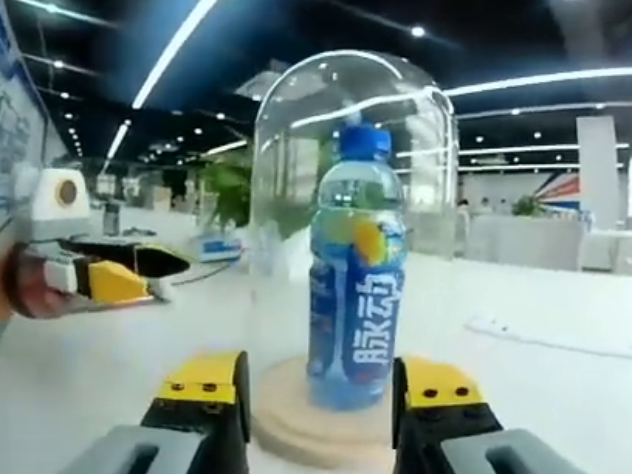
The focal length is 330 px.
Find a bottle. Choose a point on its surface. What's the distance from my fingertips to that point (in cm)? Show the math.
Where the fingertips would meet: at (348, 332), depth ≈ 12.8 cm
Bottle: at (358, 223), depth ≈ 20.9 cm
Ahead = object depth - fingertip depth = 20.9 - 12.8 = 8.1 cm
Right of the fingertips ≈ 1.2 cm
Down from the fingertips ≈ -3.9 cm
Straight-line distance = sqrt(ahead^2 + right^2 + down^2) = sqrt(8.1^2 + 1.2^2 + (-3.9)^2) = 9.1 cm
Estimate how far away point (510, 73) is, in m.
3.361
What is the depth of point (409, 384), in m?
0.082
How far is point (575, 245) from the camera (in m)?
0.822
